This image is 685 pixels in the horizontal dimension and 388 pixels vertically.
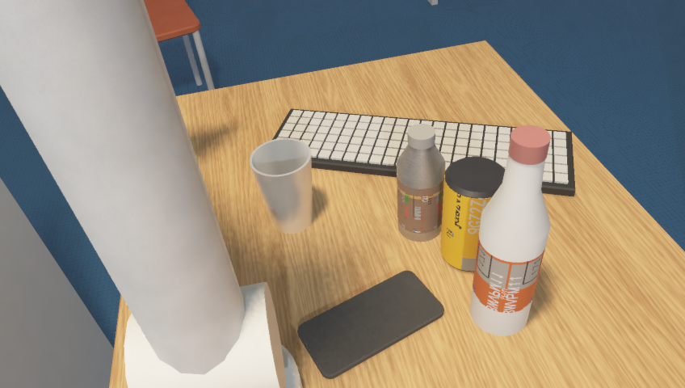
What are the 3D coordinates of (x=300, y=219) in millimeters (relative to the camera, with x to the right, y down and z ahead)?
(-52, 32, 675)

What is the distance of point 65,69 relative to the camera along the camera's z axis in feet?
0.78

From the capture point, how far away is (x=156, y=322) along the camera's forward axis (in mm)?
360

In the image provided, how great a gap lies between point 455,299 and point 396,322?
0.244 ft

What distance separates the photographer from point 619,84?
239.2 centimetres

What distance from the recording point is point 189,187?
316 millimetres

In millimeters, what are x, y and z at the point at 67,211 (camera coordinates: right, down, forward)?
(-1053, 67, 2061)

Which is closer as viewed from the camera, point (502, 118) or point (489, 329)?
point (489, 329)

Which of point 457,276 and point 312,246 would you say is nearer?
point 457,276

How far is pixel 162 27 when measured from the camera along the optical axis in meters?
2.14

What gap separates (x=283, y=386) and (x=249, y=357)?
0.06m

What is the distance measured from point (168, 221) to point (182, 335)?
102 mm

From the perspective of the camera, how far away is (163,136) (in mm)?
285

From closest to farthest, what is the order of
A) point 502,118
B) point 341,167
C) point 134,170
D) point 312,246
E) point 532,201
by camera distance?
point 134,170, point 532,201, point 312,246, point 341,167, point 502,118

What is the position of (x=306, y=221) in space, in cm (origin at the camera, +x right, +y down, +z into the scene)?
(-4.6, 3.6, 68.6)

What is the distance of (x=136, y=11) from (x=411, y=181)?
0.39 meters

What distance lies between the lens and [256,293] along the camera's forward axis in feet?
1.43

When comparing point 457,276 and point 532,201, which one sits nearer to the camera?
point 532,201

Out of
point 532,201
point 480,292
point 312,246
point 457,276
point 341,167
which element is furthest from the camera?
point 341,167

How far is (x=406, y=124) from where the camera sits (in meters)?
0.82

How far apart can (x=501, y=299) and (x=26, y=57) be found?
0.43 metres

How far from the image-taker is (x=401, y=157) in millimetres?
606

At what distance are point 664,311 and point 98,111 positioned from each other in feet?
1.86
